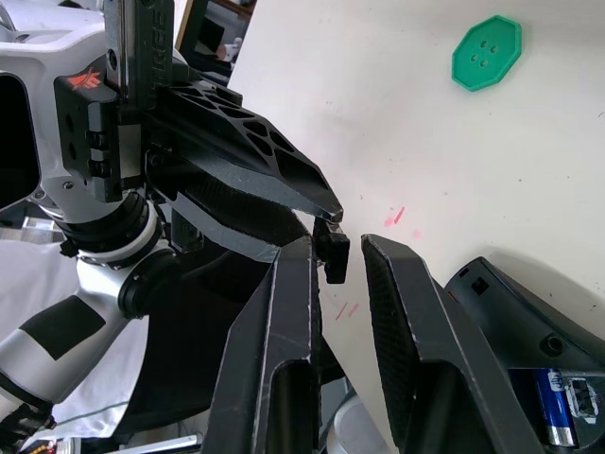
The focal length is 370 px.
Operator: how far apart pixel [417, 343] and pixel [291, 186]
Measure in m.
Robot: 0.057 meters
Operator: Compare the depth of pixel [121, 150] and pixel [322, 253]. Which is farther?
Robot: Pixel [121, 150]
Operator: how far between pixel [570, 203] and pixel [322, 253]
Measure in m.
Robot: 0.152 meters
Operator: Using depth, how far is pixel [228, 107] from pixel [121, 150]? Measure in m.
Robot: 0.042 meters
